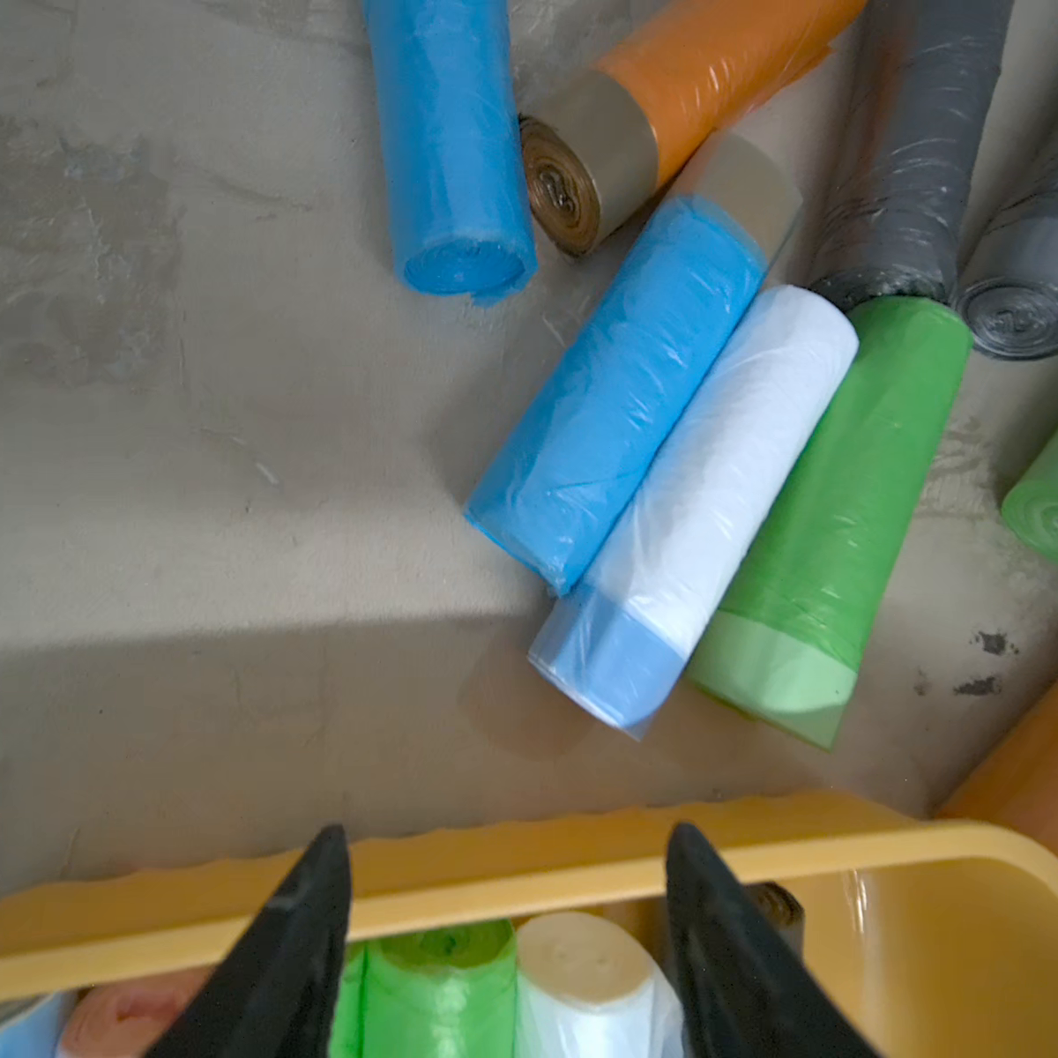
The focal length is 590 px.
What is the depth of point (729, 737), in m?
0.225
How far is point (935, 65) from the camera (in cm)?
20.8
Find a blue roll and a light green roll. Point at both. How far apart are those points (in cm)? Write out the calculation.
Blue roll: at (460, 222), depth ≈ 17.4 cm
Light green roll: at (443, 975), depth ≈ 16.1 cm
Offset across the image ≈ 19.8 cm
Depth offset = 17.4 - 16.1 = 1.3 cm
Total distance = sqrt(offset across the image^2 + depth offset^2) = sqrt(19.8^2 + 1.3^2) = 19.8 cm
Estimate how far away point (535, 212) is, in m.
0.220
